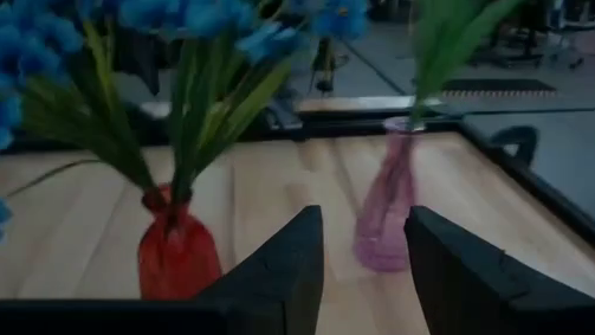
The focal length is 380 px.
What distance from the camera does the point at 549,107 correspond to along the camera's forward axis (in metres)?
3.036

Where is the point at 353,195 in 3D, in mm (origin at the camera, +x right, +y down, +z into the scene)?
(72, 36, 488)

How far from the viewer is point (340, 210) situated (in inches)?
18.22

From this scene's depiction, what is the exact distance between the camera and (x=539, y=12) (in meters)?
4.190

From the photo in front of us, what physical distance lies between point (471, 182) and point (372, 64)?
3717mm

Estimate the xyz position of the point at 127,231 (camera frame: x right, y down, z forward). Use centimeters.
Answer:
(-18.0, 6.8, 42.9)

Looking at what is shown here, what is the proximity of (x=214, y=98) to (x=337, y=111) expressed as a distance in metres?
0.454

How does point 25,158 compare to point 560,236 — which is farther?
point 25,158

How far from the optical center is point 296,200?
480 mm

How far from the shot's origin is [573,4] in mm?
4034

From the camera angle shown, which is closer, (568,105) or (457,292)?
(457,292)

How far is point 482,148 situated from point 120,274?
525 millimetres

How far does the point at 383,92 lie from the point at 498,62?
1977mm

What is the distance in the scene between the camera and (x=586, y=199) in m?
1.899

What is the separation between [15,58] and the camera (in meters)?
0.191

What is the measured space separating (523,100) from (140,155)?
3.616 m

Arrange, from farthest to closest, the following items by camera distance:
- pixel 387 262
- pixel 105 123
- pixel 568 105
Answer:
1. pixel 568 105
2. pixel 387 262
3. pixel 105 123

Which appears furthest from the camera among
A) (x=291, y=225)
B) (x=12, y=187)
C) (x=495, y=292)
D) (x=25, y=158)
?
(x=25, y=158)

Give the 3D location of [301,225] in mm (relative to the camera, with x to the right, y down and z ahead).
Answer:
(1, 13, 89)

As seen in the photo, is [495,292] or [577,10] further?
[577,10]

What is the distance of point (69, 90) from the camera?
0.219 m

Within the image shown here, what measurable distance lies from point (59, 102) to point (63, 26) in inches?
1.64

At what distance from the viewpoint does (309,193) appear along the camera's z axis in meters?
0.493
